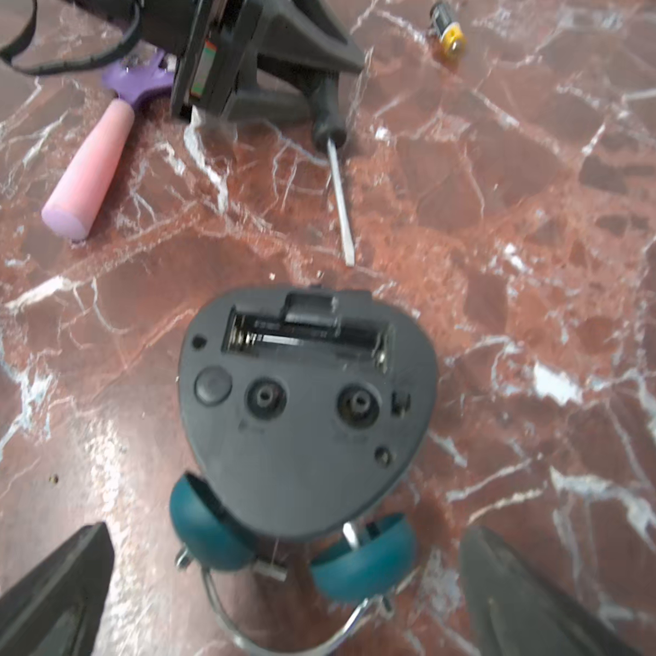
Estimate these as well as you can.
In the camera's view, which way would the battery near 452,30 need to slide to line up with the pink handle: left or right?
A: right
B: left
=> B
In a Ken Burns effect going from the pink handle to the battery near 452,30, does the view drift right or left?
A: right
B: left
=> A
